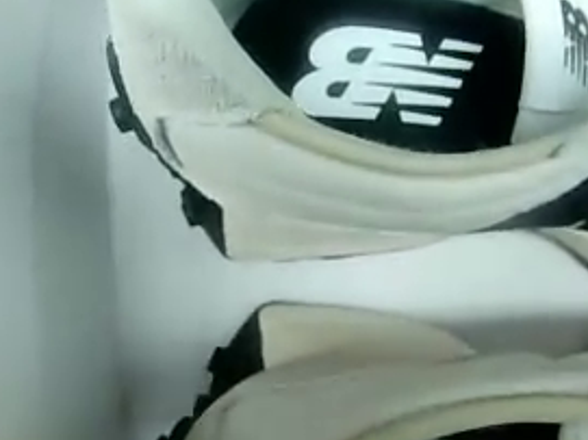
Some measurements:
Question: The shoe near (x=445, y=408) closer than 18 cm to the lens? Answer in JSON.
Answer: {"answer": true}

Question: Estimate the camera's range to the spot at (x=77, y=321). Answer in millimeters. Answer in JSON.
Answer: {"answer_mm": 136}

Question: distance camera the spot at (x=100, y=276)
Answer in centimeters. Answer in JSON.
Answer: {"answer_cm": 15.6}

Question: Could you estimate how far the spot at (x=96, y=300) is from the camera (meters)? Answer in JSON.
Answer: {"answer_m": 0.150}

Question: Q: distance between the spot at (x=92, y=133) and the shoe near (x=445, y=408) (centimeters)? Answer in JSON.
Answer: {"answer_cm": 14.9}

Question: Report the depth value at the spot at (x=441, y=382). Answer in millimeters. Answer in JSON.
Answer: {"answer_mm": 82}

